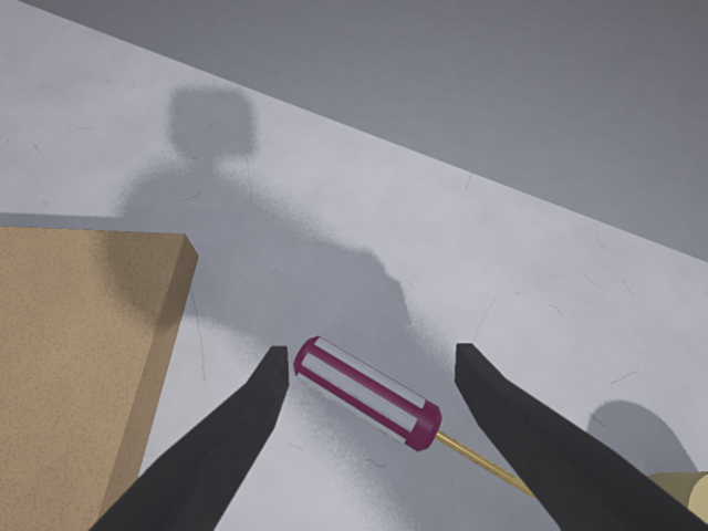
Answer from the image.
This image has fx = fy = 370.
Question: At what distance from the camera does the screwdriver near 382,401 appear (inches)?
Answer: 6.2

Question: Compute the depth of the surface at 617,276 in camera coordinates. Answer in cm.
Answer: 22.0

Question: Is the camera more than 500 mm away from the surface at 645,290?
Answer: Nope

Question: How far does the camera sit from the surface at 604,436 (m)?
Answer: 0.174

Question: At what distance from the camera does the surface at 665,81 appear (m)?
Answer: 1.499

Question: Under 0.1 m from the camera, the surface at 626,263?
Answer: Nope

